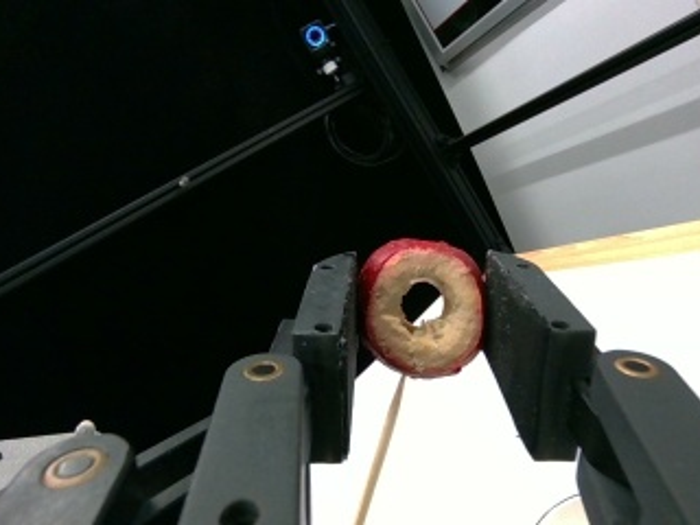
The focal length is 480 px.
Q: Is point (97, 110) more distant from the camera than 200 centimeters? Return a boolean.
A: false
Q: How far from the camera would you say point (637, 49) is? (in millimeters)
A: 944 millimeters
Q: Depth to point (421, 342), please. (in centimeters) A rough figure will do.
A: 10 centimeters
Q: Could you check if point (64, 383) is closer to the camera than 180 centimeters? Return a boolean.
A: true
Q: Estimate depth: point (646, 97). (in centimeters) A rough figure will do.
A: 127 centimeters
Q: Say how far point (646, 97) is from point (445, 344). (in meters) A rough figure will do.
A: 1.51 meters
